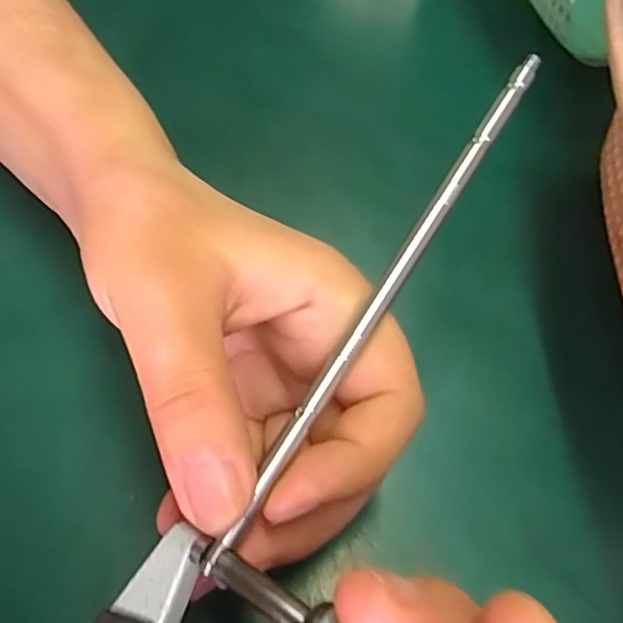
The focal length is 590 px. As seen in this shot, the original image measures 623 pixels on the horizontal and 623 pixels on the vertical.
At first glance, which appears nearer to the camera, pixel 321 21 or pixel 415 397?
pixel 415 397

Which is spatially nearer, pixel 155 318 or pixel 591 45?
pixel 155 318

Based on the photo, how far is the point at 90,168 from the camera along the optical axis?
0.163 metres

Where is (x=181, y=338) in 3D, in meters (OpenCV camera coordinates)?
(-0.028, 0.006, 0.129)

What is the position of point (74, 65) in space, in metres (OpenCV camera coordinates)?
(-0.078, -0.081, 0.195)

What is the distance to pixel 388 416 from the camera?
138 mm

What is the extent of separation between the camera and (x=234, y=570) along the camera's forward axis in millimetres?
122

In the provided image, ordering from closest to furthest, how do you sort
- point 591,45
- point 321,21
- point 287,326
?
1. point 287,326
2. point 591,45
3. point 321,21

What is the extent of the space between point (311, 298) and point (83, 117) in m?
0.092

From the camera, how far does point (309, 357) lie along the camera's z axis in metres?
0.151

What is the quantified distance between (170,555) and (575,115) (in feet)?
0.864

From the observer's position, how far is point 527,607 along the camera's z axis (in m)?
0.092

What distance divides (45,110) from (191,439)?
123 millimetres

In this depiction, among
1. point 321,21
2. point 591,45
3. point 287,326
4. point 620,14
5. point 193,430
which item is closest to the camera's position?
point 193,430

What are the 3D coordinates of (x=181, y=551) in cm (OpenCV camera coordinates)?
(-2.8, 5.1, 12.6)

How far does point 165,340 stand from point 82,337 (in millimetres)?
97

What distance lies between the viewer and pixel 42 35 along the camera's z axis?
20.2cm

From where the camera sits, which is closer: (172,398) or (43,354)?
(172,398)

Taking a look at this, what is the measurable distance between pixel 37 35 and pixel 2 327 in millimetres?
101

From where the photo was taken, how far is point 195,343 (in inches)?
5.11

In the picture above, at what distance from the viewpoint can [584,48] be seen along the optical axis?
0.929 ft

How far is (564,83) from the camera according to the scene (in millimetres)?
293
